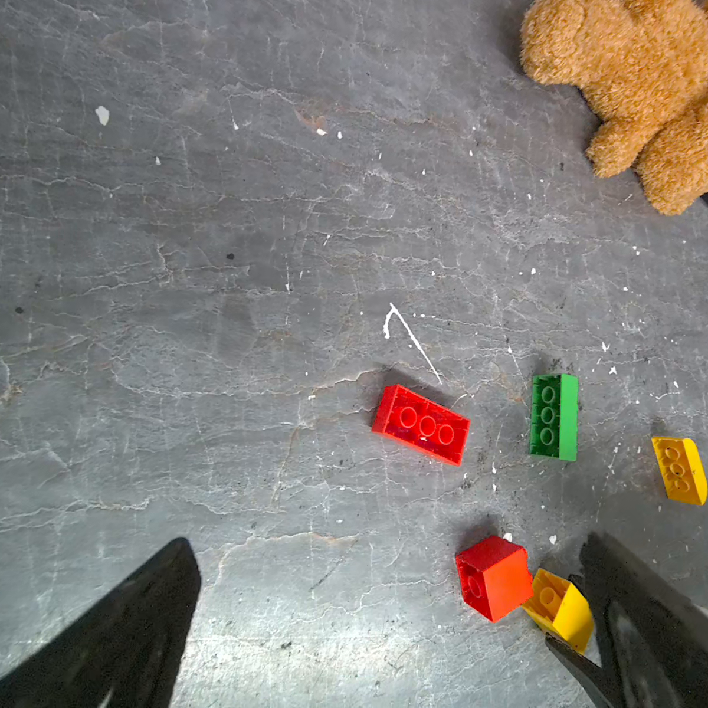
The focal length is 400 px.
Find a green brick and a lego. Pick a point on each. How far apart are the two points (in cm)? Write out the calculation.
Green brick: at (553, 389), depth ~ 32.8 cm
Lego: at (411, 419), depth ~ 26.5 cm
Difference in the image plane ~ 12.1 cm
Depth difference = 32.8 - 26.5 = 6.3 cm
Straight-line distance = sqrt(difference in the image plane**2 + depth difference**2) = sqrt(12.1**2 + 6.3**2) = 13.6 cm
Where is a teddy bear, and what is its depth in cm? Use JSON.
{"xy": [674, 101], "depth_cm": 40.1}
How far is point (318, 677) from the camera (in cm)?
23.5
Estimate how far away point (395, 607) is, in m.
0.26
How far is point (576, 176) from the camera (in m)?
0.41
